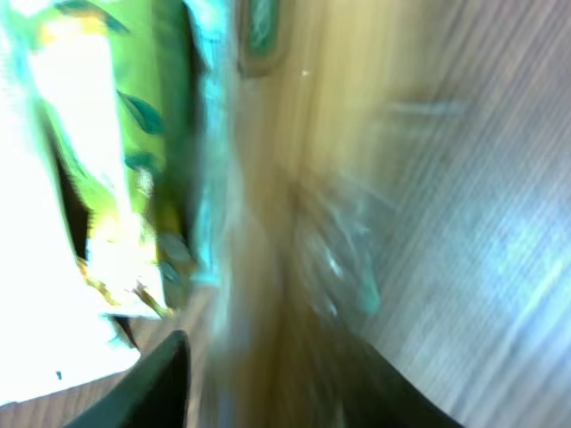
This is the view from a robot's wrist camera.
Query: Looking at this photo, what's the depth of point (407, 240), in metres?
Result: 0.178 m
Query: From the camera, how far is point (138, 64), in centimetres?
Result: 13.1 cm
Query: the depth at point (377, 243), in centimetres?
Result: 17.9 cm
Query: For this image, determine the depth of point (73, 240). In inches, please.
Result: 6.0 in
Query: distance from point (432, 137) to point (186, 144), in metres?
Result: 0.104 m
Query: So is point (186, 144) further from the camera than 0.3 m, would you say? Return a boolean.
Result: false
